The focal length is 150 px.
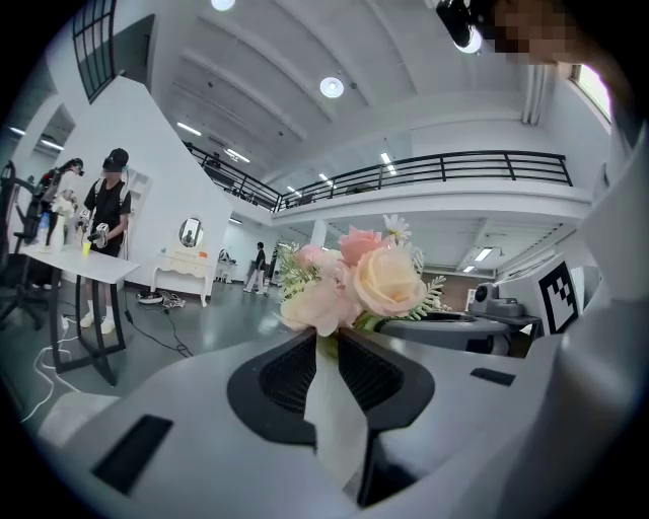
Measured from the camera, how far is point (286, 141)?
5.541 m

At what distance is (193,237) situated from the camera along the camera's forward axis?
2342 millimetres

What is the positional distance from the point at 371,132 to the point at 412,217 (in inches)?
120.34

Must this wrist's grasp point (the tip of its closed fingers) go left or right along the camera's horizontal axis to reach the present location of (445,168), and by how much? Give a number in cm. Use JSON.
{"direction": "right", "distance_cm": 229.1}

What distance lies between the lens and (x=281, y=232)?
6.498 metres

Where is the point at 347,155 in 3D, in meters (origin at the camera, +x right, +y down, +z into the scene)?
(0.932, -4.199, 5.751)

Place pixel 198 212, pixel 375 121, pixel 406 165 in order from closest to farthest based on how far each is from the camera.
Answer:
1. pixel 198 212
2. pixel 406 165
3. pixel 375 121

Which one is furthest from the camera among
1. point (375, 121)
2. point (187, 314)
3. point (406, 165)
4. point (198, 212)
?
point (375, 121)

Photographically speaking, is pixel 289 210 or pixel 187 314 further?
pixel 289 210

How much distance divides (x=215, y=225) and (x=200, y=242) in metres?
0.458

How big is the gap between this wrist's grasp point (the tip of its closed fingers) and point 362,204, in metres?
3.249

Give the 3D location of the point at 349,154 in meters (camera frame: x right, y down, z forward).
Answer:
(1.010, -4.210, 5.689)

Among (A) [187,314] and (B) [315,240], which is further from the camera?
(B) [315,240]

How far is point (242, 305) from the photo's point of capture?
317.6 centimetres

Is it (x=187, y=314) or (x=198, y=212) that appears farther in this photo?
(x=198, y=212)

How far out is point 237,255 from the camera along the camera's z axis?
538.0 centimetres

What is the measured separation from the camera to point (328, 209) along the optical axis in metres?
3.676

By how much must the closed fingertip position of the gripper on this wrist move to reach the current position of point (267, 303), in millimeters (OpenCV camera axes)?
(-1653, 1323, 3989)

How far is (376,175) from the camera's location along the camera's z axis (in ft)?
11.328

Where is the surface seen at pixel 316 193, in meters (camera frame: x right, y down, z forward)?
(-0.250, -1.895, 4.465)

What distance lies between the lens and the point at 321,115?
4323 millimetres

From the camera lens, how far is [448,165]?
2.215m

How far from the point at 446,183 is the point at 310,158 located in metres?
4.686

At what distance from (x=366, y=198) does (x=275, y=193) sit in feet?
12.609

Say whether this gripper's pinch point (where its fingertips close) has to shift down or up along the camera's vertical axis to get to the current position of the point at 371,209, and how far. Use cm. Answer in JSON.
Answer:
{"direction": "up", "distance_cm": 96.7}

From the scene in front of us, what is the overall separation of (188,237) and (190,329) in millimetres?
1743

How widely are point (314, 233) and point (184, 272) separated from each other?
2.865 metres
